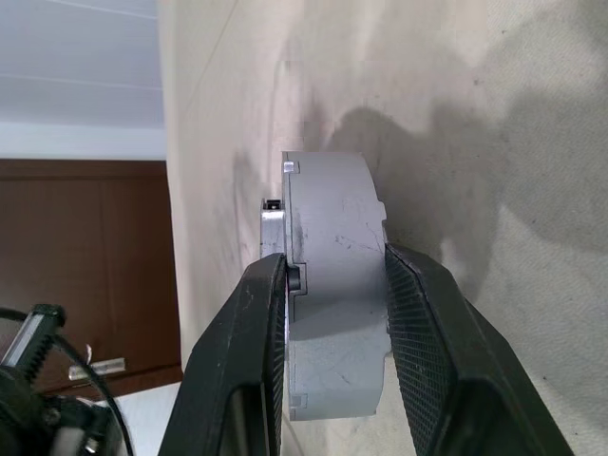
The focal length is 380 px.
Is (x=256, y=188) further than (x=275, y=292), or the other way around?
(x=256, y=188)

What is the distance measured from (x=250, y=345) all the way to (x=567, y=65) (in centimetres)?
8.2

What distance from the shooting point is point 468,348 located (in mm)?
63

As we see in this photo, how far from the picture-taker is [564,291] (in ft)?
0.254

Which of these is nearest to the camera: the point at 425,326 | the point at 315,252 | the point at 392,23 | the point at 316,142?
the point at 425,326

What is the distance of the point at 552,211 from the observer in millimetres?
79

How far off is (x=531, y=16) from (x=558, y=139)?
0.027 m

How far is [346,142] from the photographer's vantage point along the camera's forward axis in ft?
0.493

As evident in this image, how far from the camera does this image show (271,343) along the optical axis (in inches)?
2.60

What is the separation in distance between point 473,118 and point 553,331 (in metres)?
0.052

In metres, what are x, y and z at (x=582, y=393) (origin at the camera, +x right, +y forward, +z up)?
(0.057, 0.075, -0.033)

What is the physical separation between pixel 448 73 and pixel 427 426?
0.084 meters

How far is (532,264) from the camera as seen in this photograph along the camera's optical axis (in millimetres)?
84

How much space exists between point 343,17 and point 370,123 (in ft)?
0.143

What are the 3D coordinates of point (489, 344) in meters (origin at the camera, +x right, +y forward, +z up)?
(0.032, 0.064, -0.020)

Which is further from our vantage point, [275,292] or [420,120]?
[420,120]

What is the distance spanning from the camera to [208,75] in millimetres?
332

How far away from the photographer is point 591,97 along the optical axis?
72 millimetres

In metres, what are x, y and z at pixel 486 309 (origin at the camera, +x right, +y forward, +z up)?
(0.048, 0.097, -0.021)

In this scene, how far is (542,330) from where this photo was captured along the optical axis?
0.082 metres

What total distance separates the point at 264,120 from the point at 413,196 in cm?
13.4

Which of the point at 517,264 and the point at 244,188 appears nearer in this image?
the point at 517,264

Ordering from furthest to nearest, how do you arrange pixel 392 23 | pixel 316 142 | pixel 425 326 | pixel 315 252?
pixel 316 142 > pixel 392 23 > pixel 315 252 > pixel 425 326
